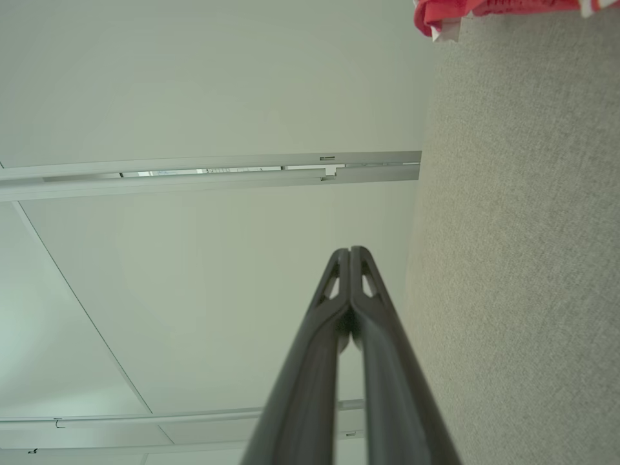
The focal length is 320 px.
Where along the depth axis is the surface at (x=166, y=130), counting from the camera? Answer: About 71.4 cm
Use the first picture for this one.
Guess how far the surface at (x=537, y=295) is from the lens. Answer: About 18.0 cm
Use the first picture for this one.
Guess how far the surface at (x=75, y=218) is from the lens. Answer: About 79.5 cm
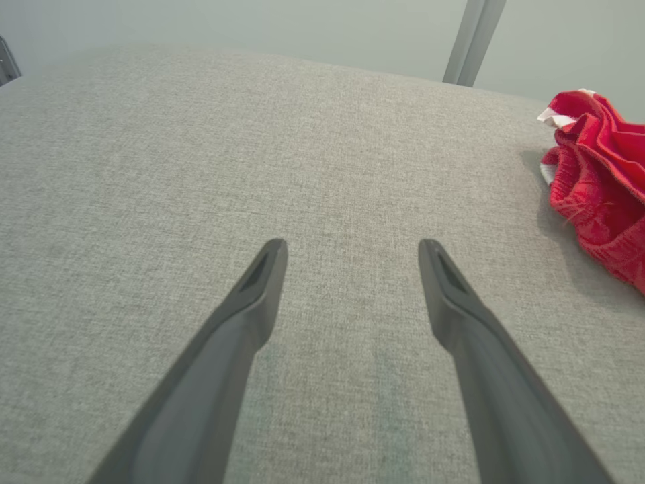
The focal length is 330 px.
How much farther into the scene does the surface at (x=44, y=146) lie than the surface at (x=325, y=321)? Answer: About 7.0 cm
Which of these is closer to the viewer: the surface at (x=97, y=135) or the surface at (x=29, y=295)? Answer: The surface at (x=29, y=295)
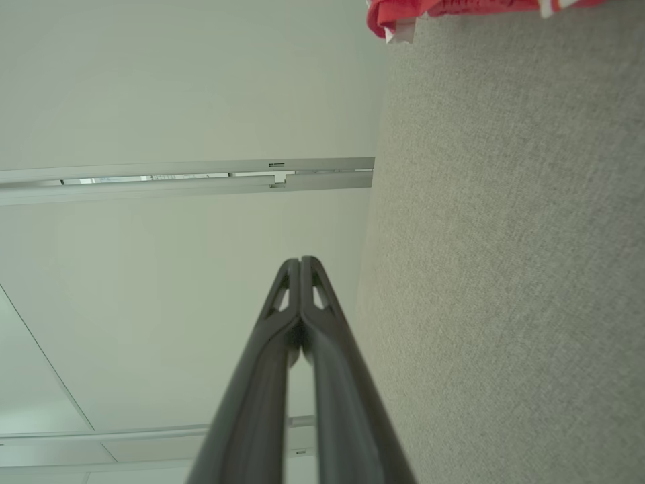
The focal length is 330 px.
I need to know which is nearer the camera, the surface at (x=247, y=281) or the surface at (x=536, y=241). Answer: The surface at (x=536, y=241)
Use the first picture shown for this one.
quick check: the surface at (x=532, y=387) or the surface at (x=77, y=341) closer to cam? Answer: The surface at (x=532, y=387)
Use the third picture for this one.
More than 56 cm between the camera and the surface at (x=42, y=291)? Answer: Yes
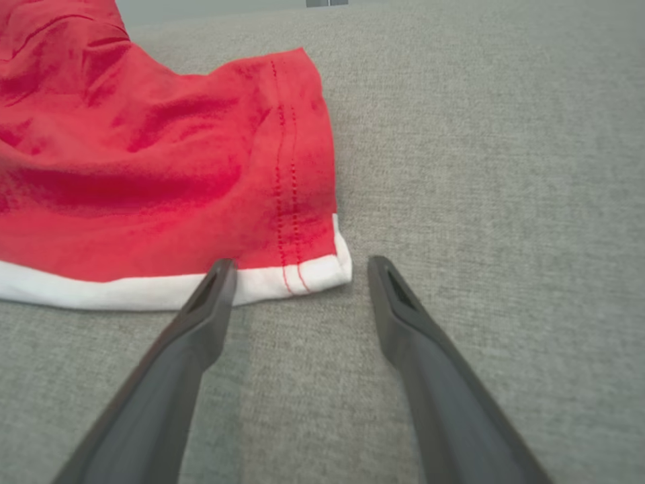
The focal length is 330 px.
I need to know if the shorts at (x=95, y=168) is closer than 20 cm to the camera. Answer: Yes
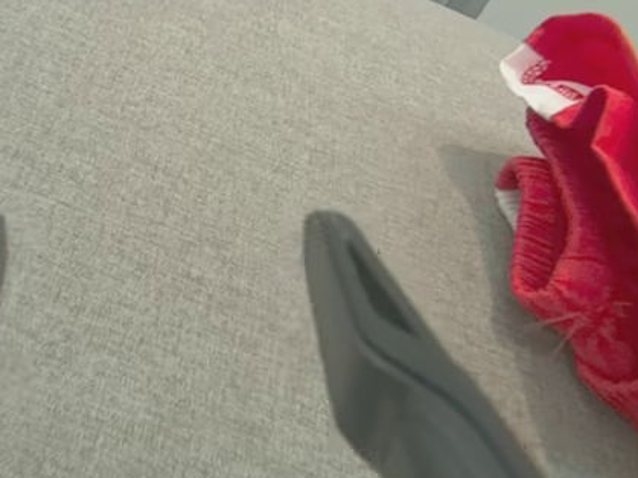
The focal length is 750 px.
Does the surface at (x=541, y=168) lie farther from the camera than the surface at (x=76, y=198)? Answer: Yes
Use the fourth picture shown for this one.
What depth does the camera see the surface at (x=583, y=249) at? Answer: About 10.8 cm
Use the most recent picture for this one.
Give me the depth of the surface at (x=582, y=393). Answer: About 24.9 cm
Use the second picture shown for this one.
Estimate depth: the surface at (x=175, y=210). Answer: About 18.6 cm
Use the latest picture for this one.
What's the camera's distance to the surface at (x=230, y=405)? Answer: About 18.7 cm
